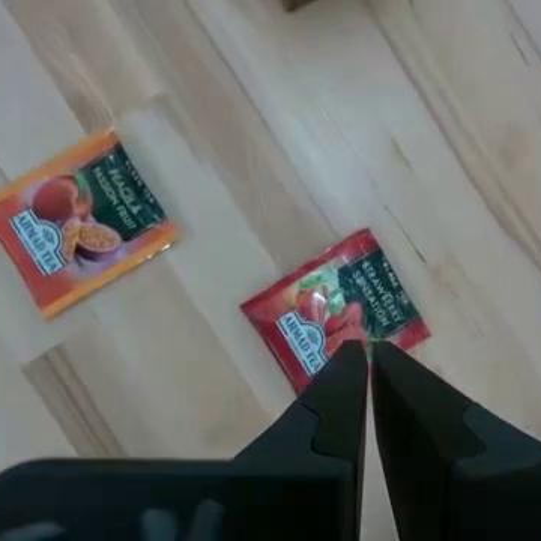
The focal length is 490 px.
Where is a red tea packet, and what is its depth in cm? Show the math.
Pixel: (340, 301)
Opposite edges: (275, 354), (398, 281)
Apparent size = sqrt((398 - 275)^2 + (354 - 281)^2) = 143 px
Physical size: about 7.3 cm
Distance = focal length * physical size / apparent size = 490 * 7.3 / 143 = 25.0 cm
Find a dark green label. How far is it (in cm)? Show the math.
Pixel: (126, 209)
Opposite edges: (94, 162), (140, 232)
Apparent size = sqrt((140 - 94)^2 + (232 - 162)^2) = 84 px
Physical size: about 4.1 cm
Distance = focal length * physical size / apparent size = 490 * 4.1 / 84 = 23.9 cm
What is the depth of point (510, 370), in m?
0.26
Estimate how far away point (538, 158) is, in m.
0.26
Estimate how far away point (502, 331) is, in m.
0.26
